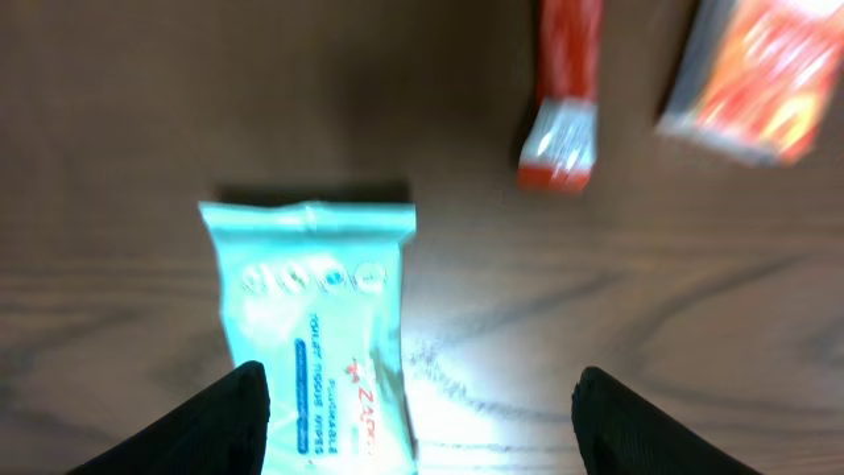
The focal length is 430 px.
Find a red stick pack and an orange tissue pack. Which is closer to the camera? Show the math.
Red stick pack: at (565, 91), depth: about 17.7 cm
Orange tissue pack: at (752, 79), depth: about 15.7 cm
Depths: 15.7 < 17.7
Closer to the camera: orange tissue pack
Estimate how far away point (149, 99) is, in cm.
18.2
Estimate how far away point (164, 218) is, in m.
0.19
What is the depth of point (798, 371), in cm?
20.7
